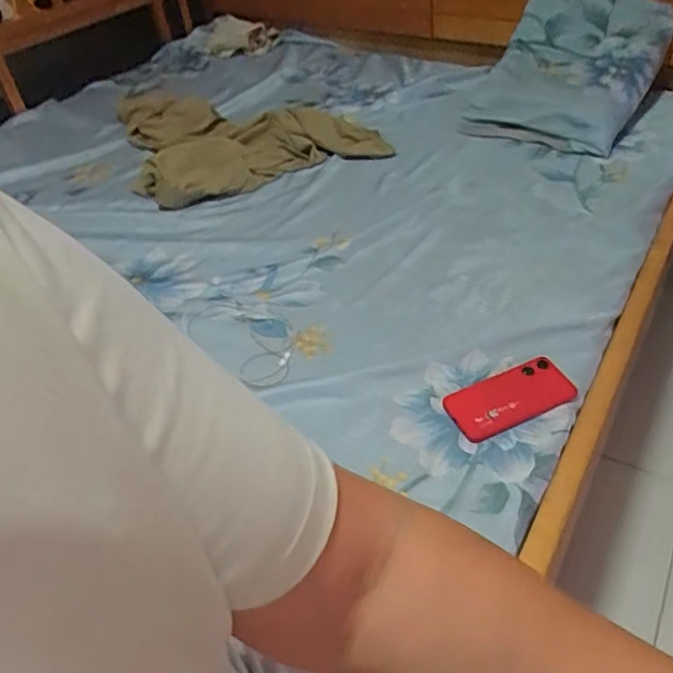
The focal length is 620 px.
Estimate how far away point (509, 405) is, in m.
0.751
